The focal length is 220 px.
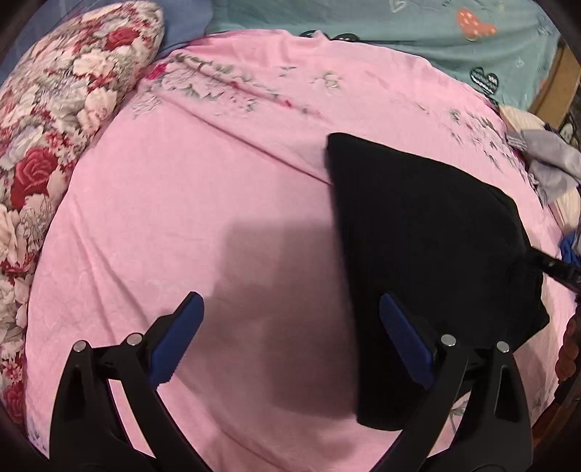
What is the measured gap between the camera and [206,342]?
133 mm

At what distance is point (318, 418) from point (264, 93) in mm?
352

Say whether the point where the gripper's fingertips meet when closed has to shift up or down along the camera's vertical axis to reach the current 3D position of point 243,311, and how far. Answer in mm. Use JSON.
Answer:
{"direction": "down", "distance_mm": 21}

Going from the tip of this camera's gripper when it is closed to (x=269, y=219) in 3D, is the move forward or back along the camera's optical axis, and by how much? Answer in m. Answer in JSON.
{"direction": "forward", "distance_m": 0.053}

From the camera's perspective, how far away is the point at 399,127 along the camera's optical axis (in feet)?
0.880

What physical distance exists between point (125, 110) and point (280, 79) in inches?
9.97

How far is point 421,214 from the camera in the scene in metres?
0.146

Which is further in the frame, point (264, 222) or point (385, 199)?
point (264, 222)

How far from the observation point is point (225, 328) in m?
0.140

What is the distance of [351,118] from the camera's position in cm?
26.0

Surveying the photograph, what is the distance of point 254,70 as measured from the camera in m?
0.292

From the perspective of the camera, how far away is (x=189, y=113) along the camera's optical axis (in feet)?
0.796

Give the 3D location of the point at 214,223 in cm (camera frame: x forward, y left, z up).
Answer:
(17.8, 6.3, 0.7)

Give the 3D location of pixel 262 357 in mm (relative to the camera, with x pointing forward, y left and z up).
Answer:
(132, 19, -84)

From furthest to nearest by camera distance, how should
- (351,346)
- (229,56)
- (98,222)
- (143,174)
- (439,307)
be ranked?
1. (229,56)
2. (143,174)
3. (98,222)
4. (351,346)
5. (439,307)

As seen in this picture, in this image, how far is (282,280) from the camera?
0.161 m

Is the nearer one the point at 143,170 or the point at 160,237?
the point at 160,237

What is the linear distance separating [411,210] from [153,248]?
0.208 meters

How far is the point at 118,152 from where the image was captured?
20.7 centimetres

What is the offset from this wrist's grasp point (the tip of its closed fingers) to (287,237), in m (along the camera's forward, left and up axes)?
(0.047, 0.002, 0.030)

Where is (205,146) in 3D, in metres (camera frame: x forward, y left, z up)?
(0.218, 0.092, 0.093)

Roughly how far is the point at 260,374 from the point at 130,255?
14.4 centimetres

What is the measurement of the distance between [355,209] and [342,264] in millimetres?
45

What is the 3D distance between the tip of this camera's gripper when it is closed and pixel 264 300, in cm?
3.2

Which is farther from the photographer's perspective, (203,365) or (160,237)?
(160,237)

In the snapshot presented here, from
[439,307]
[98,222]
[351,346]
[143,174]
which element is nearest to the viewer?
[439,307]

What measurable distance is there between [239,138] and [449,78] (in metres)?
0.607
